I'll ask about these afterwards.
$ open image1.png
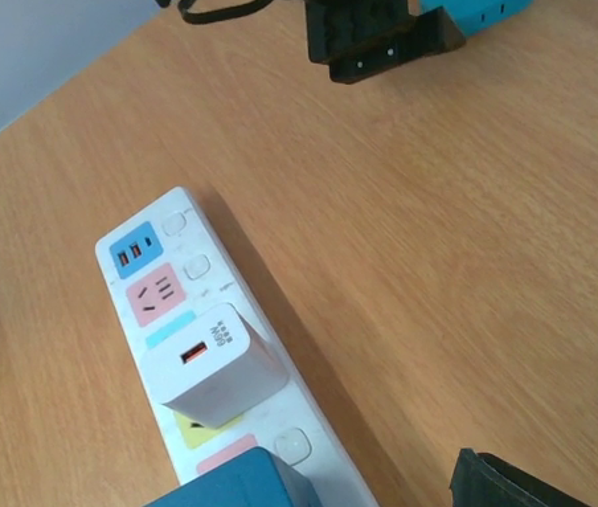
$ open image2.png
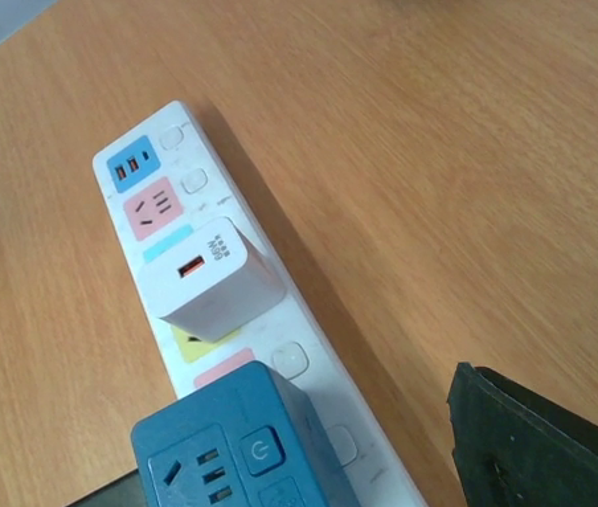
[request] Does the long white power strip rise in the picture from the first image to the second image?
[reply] Yes
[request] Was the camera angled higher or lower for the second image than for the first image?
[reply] Lower
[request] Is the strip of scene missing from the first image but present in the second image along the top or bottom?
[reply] Bottom
